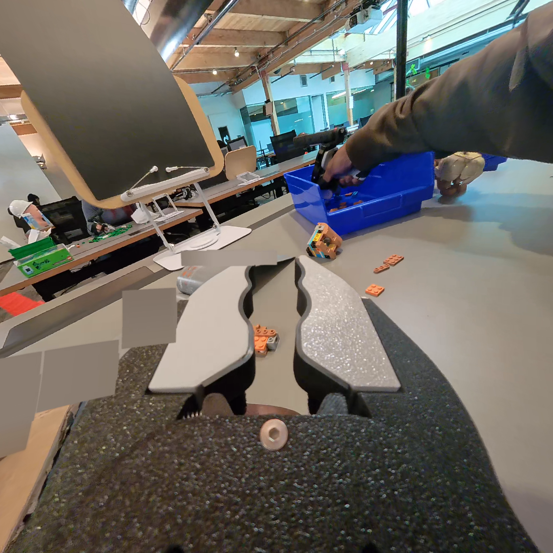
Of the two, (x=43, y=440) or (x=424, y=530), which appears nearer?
(x=424, y=530)

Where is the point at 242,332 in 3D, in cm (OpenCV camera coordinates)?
(-1.2, 1.9, 7.9)

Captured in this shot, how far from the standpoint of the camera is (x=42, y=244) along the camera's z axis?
1.538m

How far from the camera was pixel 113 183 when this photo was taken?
48.5 cm

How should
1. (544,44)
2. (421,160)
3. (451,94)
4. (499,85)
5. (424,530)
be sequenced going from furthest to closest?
(421,160) → (451,94) → (499,85) → (544,44) → (424,530)

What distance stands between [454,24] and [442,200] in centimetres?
721.0

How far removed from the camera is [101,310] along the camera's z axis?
16.45 inches

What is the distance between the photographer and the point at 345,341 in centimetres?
7.6

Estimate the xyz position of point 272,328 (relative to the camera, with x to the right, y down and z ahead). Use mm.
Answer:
(-4, 61, 270)

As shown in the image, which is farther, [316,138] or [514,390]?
[316,138]

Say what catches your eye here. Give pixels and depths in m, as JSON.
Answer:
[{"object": "bin", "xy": [389, 206], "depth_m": 0.427}, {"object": "grey can", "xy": [191, 281], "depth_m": 0.352}, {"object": "white stand", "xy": [203, 239], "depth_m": 0.604}, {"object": "grey table", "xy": [448, 329], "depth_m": 0.213}]

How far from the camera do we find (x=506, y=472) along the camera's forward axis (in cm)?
12.7

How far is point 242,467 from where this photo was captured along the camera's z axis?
0.045m

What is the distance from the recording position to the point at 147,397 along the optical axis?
6.1 centimetres

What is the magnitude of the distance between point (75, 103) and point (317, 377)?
0.668 m

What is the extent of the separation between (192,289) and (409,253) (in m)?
0.325

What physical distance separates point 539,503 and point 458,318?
13.3cm

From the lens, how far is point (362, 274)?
320 millimetres
